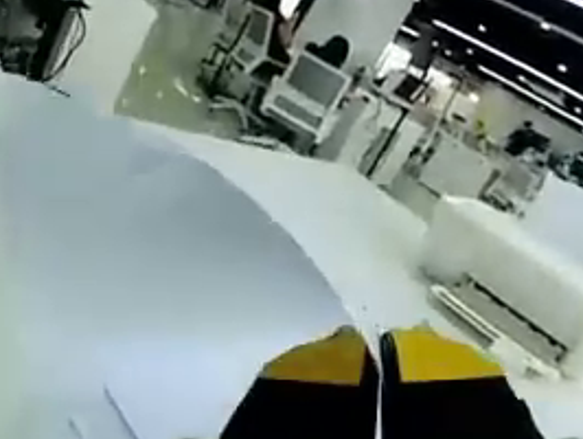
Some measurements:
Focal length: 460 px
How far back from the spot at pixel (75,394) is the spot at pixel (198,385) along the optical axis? 72 millimeters
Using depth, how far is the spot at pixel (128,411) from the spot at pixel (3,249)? 175 millimeters
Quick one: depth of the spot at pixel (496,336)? 668 millimeters
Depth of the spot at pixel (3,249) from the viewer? 349 millimeters
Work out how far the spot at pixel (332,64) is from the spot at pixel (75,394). 3111 millimeters
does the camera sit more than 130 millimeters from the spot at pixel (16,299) yes
